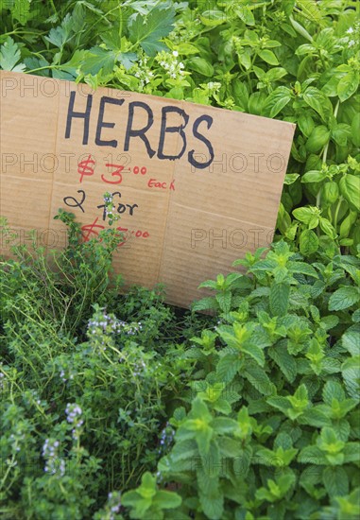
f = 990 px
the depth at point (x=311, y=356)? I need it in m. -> 0.988 meters
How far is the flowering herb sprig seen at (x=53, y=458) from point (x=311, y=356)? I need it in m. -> 0.272 meters
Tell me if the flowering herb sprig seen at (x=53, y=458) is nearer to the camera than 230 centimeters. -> yes
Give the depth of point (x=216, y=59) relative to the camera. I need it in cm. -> 124.3 centimeters
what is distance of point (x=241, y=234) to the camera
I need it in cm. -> 115.1 centimeters
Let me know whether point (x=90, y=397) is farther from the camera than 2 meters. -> no
